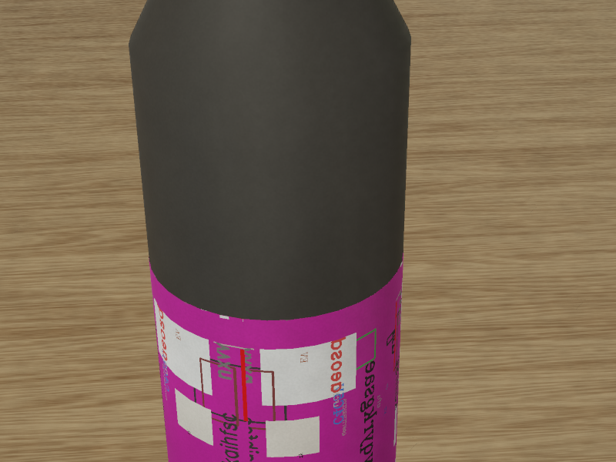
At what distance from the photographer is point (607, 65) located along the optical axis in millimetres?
3126

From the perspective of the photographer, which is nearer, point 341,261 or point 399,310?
point 341,261

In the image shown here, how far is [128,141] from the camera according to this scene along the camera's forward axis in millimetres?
2757

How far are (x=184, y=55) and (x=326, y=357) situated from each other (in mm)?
110

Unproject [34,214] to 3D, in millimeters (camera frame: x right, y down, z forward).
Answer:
(-587, -35, 2457)

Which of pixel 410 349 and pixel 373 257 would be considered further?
pixel 410 349

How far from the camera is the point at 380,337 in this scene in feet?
1.26

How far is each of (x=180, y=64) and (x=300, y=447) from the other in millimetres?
139

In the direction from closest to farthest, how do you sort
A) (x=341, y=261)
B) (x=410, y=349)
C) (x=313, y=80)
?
(x=313, y=80) → (x=341, y=261) → (x=410, y=349)

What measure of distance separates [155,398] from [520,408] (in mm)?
606

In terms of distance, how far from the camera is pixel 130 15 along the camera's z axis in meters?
3.50

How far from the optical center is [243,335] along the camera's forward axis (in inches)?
14.35

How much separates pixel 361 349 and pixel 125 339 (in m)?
1.73

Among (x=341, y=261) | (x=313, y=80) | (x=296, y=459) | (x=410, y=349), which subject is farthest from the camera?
(x=410, y=349)

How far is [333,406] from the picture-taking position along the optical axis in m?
0.38

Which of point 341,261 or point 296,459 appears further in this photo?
point 296,459

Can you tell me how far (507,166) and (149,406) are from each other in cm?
110.9

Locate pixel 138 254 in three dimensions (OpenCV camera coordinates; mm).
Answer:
(-341, 47, 2312)

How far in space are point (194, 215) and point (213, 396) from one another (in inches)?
2.72

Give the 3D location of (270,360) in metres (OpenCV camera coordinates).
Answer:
(-0.012, 0.042, 0.368)

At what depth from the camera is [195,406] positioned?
15.38 inches

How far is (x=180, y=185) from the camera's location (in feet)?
1.14

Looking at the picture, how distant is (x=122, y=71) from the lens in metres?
3.12
